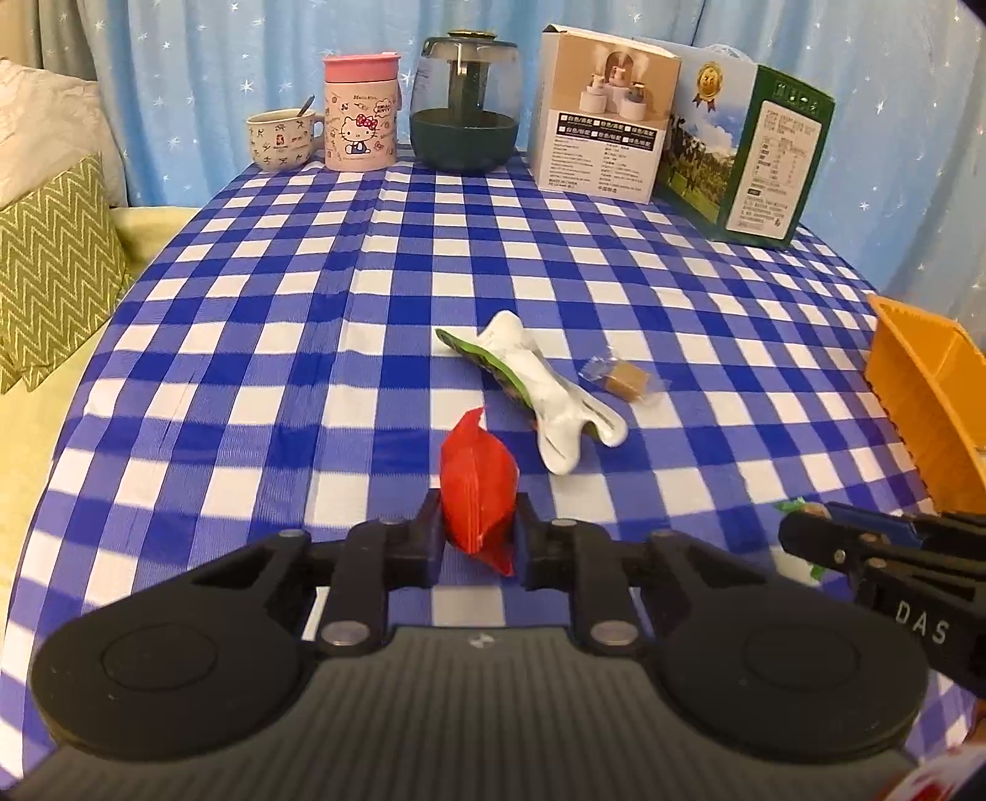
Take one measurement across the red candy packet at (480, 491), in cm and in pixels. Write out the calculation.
Physical size: about 2.3 cm
Endpoints: (440, 491), (517, 491)
Size in the image = 517 - 440 = 77 px
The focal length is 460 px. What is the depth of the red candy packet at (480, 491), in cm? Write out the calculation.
Depth = focal length * physical size / size in the image = 460 * 2.3 / 77 = 13.7 cm
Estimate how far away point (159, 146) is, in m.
0.774
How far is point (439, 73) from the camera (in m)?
0.420
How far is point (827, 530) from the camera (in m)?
0.131
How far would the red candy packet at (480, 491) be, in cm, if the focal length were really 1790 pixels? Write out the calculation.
Depth = focal length * physical size / size in the image = 1790 * 2.3 / 77 = 53.5 cm
